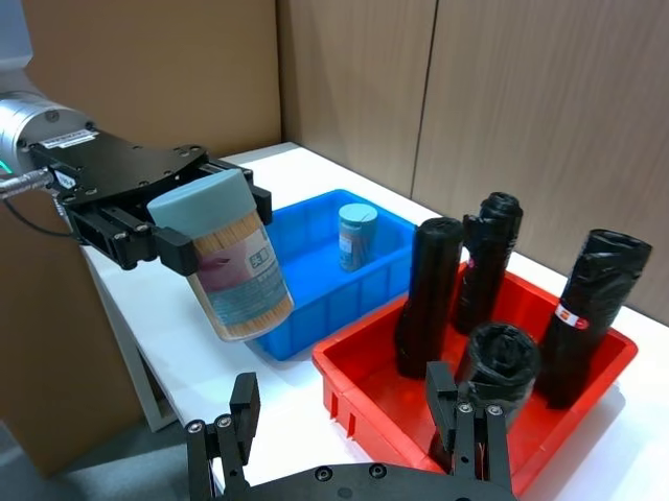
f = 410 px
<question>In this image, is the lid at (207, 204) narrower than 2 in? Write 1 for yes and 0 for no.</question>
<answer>1</answer>
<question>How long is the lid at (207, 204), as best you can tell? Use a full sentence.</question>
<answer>At its longest, the lid at (207, 204) measures roughly 1.8 in.</answer>
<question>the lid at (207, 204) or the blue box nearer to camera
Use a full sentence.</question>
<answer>Weighing the lid at (207, 204) against the blue box for camera distance, the nearer is the lid.</answer>
